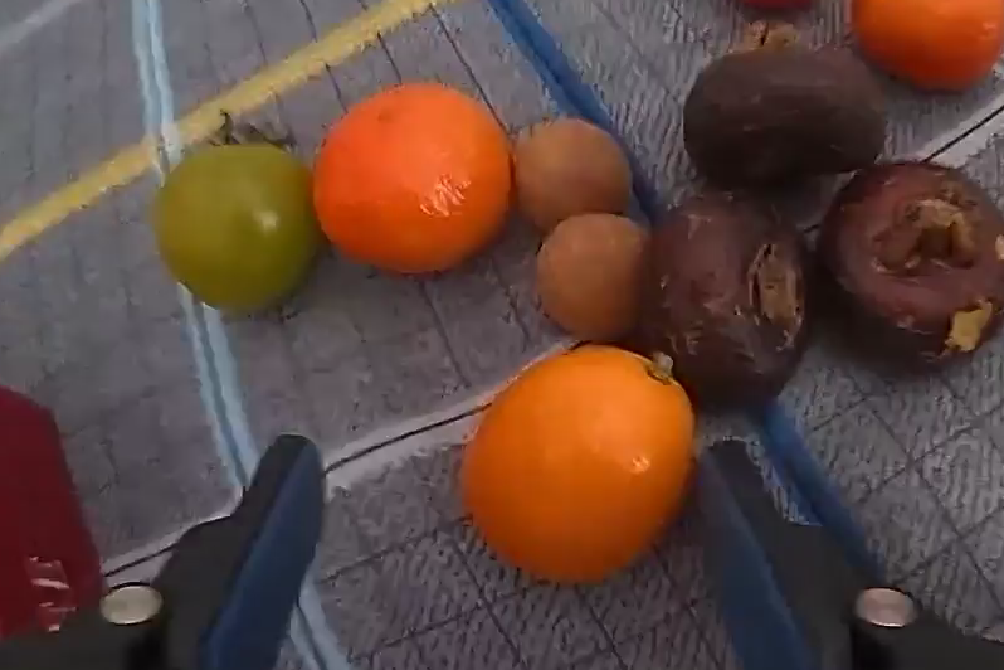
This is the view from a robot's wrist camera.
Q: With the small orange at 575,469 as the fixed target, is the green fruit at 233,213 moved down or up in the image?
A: Down
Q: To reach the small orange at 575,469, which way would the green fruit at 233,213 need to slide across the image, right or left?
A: Right
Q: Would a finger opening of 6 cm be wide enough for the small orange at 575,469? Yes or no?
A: Yes
